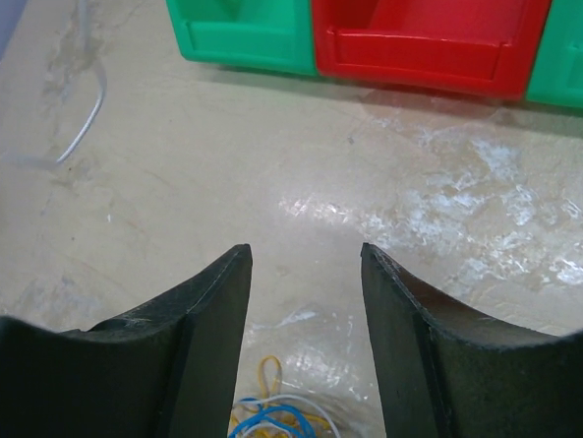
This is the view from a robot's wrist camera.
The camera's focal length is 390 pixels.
Operator: Does the red bin seen at (467, 20) come after or before the image centre in a left-to-right scan?
Robot: after
Operator: Moving the red bin seen at (467, 20) away from the photo's centre by pushing: which side is the pusher on, left or right?
Robot: left
